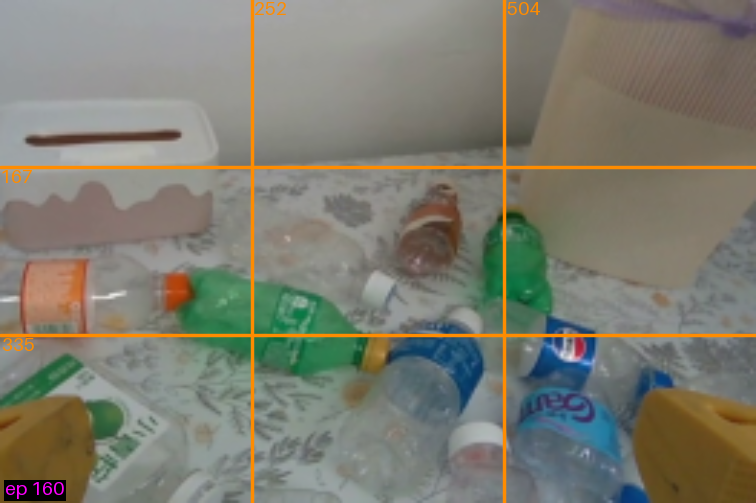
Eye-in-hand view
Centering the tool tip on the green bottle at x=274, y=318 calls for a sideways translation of 6 centimetres left.
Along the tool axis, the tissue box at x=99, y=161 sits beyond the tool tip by 38 centimetres.
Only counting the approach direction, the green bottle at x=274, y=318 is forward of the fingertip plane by 27 centimetres.
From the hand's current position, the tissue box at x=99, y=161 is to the left.
